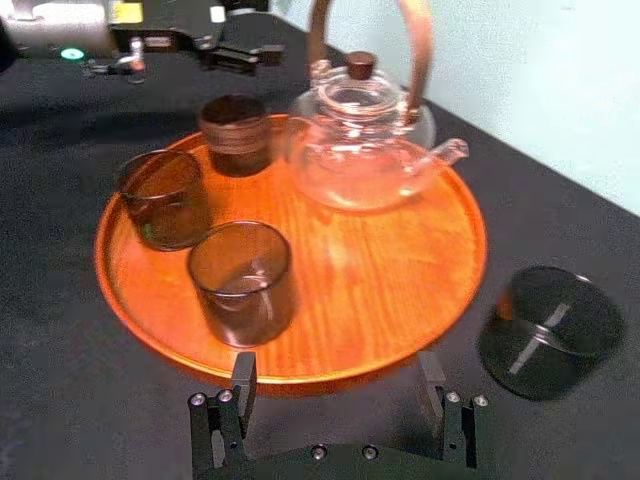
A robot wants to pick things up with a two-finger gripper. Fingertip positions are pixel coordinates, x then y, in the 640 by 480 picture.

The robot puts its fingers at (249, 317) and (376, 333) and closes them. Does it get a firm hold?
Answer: No

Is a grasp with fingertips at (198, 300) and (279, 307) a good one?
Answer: No

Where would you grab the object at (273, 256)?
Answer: [[179, 299], [307, 272]]

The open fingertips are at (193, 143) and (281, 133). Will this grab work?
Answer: Yes

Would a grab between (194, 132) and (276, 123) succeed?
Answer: Yes

